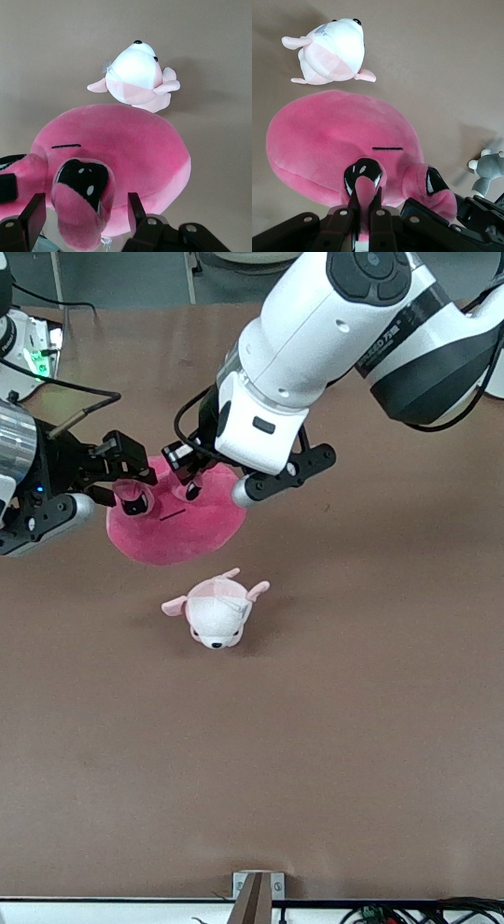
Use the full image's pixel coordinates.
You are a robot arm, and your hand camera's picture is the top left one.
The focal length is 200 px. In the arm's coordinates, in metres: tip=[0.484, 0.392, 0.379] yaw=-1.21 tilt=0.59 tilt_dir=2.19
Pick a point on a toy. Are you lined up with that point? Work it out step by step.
Toy: pixel (129, 142)
Going straight down, the gripper lands at: (85, 200)
Error right in the picture ≈ 0.019 m
Error up in the picture ≈ 0.041 m
Picture right, in the arm's axes = (cos(yaw), sin(yaw)) = (cos(-1.21), sin(-1.21)) = (0.353, -0.936)
Picture up, in the arm's axes = (-sin(yaw), cos(yaw)) = (0.936, 0.353)
Move = error right × picture right + error up × picture up = 0.019 × (0.353, -0.936) + 0.041 × (0.936, 0.353) = (0.045, -0.003) m
Target = tip + move = (0.484, 0.392) + (0.045, -0.003) = (0.529, 0.389) m
Length of the move = √(0.045² + (-0.003)²) = 0.045 m
Lined up (within 0.02 m)? 0.045 ≥ 0.02, so no
